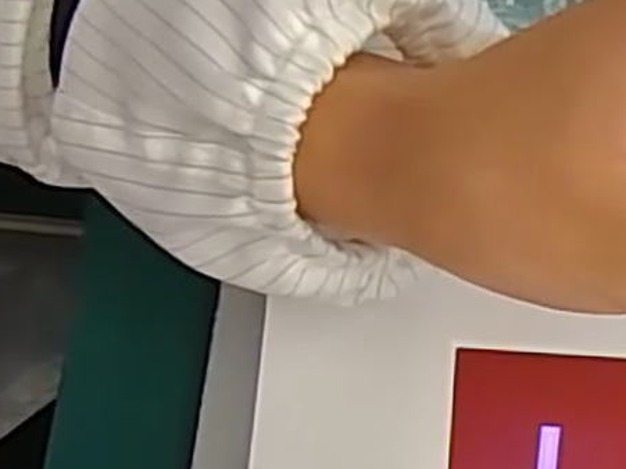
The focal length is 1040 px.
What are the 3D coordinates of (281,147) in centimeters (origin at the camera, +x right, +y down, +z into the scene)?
(-0.6, -1.7, 21.5)

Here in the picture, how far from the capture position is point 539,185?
17.9 cm

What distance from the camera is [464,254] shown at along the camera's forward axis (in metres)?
0.195

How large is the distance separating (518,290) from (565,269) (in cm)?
1.6

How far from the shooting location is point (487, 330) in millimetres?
261

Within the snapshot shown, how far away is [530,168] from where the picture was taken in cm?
18.0

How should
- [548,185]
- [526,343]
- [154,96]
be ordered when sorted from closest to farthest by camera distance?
[548,185]
[154,96]
[526,343]

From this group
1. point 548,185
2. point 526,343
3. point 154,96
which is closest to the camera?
point 548,185

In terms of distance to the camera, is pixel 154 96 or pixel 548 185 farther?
pixel 154 96

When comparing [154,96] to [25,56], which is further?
[25,56]

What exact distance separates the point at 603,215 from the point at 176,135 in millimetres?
98

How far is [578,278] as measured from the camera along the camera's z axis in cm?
18.0

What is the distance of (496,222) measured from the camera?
0.185 metres

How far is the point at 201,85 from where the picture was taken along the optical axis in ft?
0.727

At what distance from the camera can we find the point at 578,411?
338mm

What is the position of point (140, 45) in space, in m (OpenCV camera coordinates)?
(-0.036, -0.041, 0.235)

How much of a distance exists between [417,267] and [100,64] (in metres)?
0.086

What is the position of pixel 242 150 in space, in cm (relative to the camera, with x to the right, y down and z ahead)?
(-1.4, -1.7, 22.1)

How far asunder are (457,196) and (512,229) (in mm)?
13

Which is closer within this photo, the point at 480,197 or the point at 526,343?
the point at 480,197

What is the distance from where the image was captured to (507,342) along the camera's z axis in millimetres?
261

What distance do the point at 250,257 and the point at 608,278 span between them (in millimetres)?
87

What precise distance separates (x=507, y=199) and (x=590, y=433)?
0.591 ft
